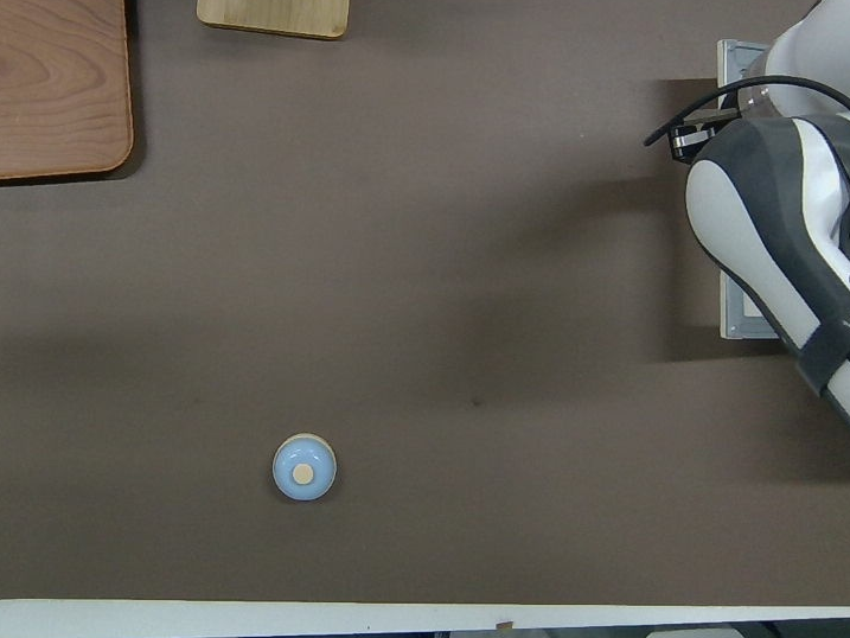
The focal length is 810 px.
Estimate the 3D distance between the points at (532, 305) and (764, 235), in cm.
39.1
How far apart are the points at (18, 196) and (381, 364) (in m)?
0.42
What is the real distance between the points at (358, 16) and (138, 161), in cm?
28.4
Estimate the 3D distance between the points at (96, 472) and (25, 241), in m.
0.25
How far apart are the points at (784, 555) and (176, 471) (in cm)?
62.7
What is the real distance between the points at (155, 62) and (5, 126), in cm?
17.1
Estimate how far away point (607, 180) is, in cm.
85.6
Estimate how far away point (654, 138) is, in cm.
86.1
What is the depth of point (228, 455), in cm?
83.5
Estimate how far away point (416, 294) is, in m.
0.85
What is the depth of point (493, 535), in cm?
82.3
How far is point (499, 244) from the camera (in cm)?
84.9
